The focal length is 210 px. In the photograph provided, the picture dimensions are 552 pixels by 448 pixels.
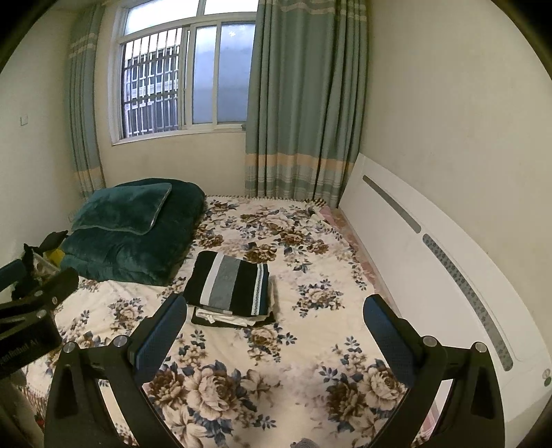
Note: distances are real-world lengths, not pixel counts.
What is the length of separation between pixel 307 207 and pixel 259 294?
912 millimetres

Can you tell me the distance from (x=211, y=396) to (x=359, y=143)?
1.699 m

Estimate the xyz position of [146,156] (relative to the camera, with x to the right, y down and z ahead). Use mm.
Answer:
(-1083, -653, 1474)

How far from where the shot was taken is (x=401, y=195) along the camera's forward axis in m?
0.925

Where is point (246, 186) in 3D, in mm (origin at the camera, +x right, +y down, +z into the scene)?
(-220, -363, 1624)

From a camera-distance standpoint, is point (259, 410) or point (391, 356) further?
point (259, 410)

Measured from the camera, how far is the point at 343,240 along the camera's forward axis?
3.827 feet

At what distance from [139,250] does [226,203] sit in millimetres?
735

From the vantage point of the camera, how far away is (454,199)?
0.582m

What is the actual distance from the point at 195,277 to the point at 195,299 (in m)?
0.084

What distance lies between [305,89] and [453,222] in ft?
4.083

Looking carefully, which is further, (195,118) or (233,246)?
(195,118)

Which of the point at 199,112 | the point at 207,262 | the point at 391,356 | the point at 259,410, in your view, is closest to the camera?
the point at 391,356

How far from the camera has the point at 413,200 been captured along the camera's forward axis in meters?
0.828

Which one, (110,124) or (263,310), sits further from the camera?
(110,124)

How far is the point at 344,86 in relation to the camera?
117.5 centimetres

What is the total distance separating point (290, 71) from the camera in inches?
45.33

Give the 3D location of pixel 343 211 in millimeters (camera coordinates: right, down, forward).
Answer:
(516, -165, 1548)

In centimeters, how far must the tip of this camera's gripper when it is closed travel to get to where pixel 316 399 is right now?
61.3

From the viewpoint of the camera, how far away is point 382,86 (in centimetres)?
99.1

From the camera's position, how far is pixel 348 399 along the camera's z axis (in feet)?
1.593

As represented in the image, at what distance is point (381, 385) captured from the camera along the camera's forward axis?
0.513 metres

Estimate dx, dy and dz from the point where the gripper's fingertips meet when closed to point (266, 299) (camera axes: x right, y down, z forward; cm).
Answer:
(-2.6, 17.4, 52.8)

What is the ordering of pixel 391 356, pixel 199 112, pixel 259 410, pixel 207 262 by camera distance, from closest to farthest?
pixel 391 356
pixel 259 410
pixel 207 262
pixel 199 112

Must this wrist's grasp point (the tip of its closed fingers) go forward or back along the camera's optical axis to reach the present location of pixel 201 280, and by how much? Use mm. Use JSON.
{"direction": "forward", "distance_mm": 530}

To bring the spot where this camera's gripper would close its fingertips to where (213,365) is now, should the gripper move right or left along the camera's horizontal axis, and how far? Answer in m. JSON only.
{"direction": "left", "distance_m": 0.199}

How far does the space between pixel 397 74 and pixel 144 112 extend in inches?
78.94
